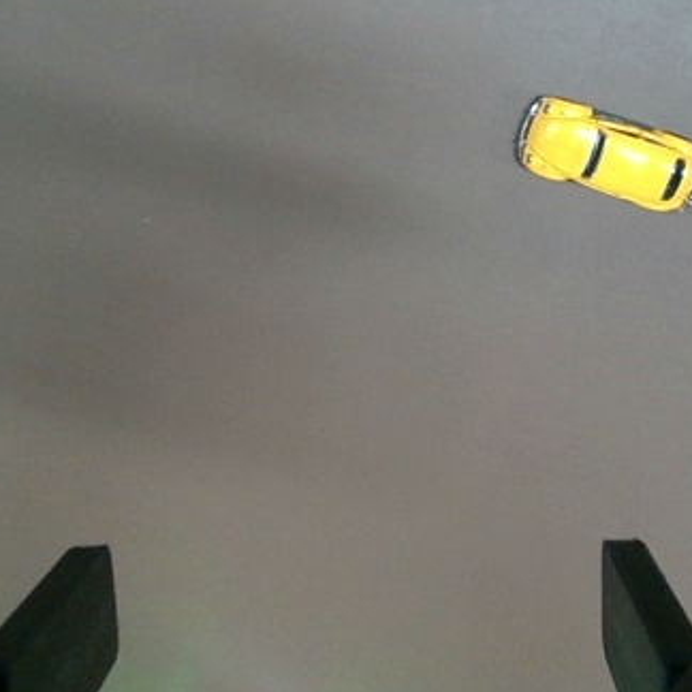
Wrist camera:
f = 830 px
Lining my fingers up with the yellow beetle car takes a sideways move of 14 centimetres to the right.
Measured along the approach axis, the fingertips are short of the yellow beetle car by 31 centimetres.
